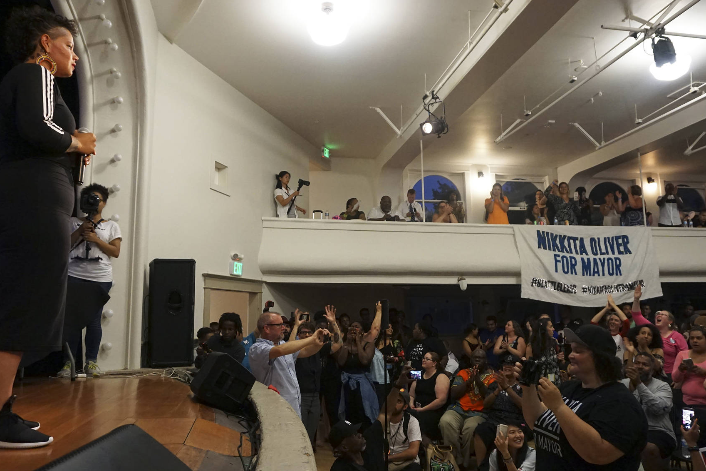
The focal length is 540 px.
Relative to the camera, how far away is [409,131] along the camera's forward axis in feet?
28.6

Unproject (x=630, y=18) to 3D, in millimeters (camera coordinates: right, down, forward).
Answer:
(3033, -2372, 5799)

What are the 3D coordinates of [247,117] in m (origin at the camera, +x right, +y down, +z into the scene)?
(-1.51, -1.69, 7.70)

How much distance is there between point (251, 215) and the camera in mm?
7459

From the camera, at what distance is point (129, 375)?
3.93 meters

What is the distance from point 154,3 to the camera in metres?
5.29

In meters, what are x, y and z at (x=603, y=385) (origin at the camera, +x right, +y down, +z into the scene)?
(0.87, 0.52, 1.86)

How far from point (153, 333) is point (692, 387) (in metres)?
4.35

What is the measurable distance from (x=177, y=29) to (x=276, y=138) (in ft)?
9.74

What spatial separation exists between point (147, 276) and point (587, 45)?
581 centimetres

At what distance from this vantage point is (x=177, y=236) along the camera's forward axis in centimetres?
581

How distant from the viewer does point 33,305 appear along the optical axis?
136 cm

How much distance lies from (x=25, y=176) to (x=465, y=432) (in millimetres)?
4790

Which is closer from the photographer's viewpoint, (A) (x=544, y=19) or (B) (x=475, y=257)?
(A) (x=544, y=19)

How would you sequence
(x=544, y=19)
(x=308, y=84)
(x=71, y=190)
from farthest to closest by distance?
(x=308, y=84)
(x=544, y=19)
(x=71, y=190)

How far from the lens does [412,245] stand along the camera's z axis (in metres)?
7.68

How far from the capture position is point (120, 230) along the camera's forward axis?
480 cm

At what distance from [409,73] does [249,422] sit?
605cm

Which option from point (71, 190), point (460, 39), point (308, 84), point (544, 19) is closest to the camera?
point (71, 190)

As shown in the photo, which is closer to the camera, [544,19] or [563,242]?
[544,19]

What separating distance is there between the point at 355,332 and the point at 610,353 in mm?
3884

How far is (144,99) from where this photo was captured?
5068mm

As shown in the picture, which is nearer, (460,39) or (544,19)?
(544,19)
